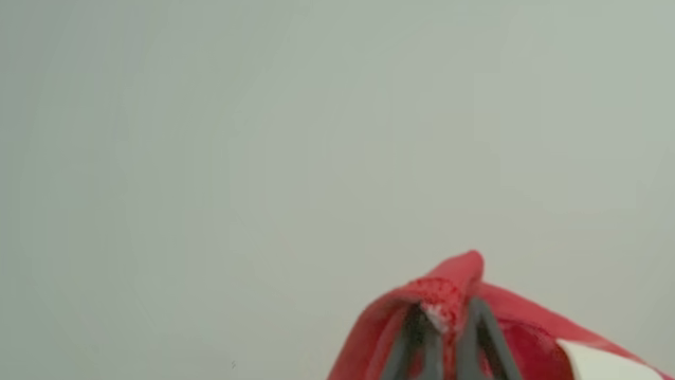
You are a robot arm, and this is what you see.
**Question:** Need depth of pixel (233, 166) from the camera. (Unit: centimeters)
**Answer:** 34.3

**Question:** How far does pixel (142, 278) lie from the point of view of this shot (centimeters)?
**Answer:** 33.8

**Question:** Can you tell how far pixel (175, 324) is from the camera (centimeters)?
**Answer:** 34.4

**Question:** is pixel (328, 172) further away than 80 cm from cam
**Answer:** no

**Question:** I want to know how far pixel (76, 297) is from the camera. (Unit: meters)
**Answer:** 0.332

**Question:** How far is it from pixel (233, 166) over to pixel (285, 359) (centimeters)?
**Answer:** 13.4

